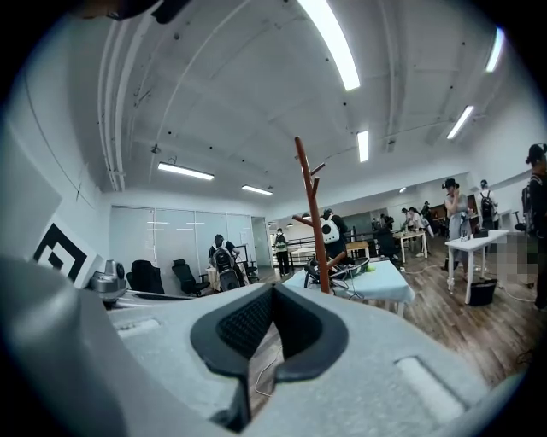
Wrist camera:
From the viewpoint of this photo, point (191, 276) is 2.570 metres away.
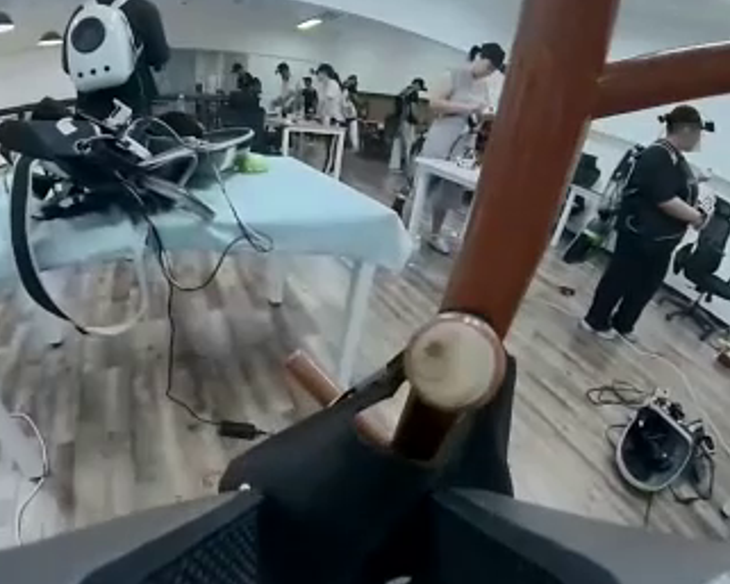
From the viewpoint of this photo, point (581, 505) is 1.024 metres away.
